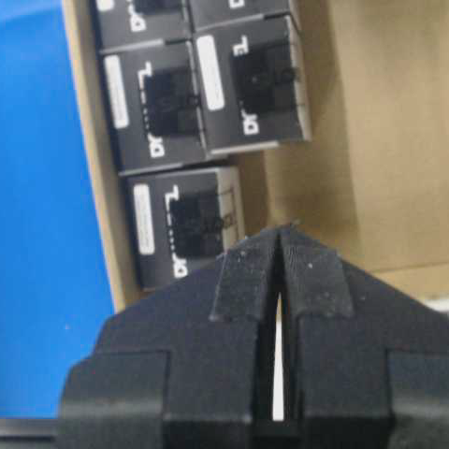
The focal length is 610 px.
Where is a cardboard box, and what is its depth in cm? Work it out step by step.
Location: (209, 13)
Endpoints: (192, 15), (297, 15)
Size in pixels = 297 - 192 = 105 px
Real size ≈ 5.2 cm
Depth = focal length · real size / size in pixels = 610 · 5.2 / 105 = 30.2 cm
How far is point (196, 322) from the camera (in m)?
0.091
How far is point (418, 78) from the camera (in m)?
0.332
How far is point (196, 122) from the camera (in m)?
0.300
